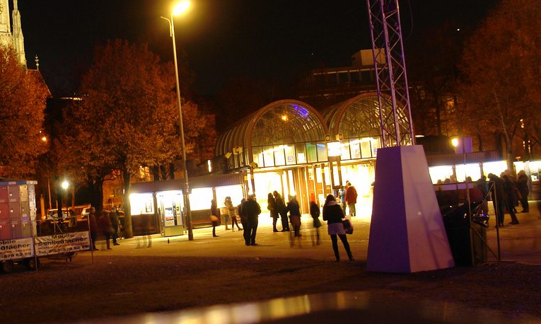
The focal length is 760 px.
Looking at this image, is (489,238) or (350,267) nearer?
(350,267)

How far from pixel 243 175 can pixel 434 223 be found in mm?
22586

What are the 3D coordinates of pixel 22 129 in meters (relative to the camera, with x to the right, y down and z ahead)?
(-11.53, -1.47, 34.30)

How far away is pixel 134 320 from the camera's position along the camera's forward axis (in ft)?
36.0

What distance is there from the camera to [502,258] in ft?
56.7

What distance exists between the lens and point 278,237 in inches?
1129

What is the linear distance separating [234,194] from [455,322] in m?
31.0

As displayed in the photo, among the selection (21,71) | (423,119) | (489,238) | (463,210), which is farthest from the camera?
(423,119)

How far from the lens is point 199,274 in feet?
57.2

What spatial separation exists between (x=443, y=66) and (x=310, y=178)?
27.7m

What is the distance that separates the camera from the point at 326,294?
12904 mm

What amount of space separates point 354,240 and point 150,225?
43.3ft

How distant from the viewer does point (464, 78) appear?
60.9 meters

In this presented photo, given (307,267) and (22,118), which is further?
(22,118)

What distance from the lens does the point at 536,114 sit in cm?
4836

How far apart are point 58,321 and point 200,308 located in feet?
7.20

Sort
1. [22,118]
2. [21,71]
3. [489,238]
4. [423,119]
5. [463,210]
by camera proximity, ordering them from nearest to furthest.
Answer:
[463,210], [489,238], [22,118], [21,71], [423,119]

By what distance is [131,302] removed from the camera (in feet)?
43.1

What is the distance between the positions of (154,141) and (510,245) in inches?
1070

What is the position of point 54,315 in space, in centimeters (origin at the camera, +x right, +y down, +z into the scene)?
(-340, 244, 1186)

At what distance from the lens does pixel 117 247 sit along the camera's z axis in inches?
1198

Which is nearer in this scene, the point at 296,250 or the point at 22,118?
the point at 296,250

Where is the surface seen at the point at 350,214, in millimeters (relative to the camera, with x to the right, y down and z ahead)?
(3203, 2143, 33149)
